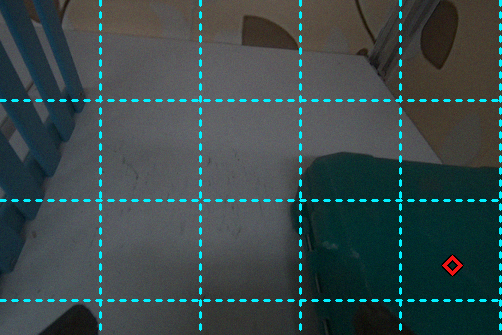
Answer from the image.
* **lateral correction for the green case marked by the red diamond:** Right
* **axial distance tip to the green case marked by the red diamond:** 5.1 cm
